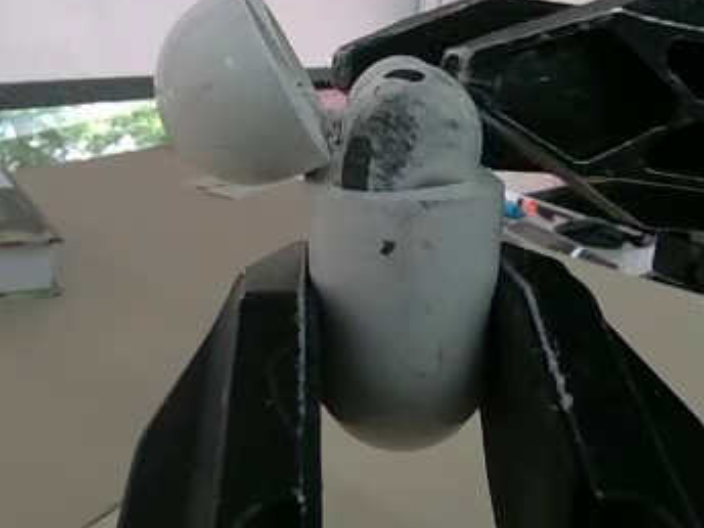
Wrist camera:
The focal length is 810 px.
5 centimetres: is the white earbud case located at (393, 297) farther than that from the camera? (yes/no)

yes

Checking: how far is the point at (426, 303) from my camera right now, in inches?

around 3.0 inches

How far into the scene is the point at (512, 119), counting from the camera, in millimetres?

around 89 millimetres

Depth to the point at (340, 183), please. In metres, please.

around 0.078 metres

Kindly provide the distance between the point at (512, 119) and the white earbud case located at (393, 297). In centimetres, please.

around 2.7 centimetres

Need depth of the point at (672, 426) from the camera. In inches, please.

around 2.6 inches

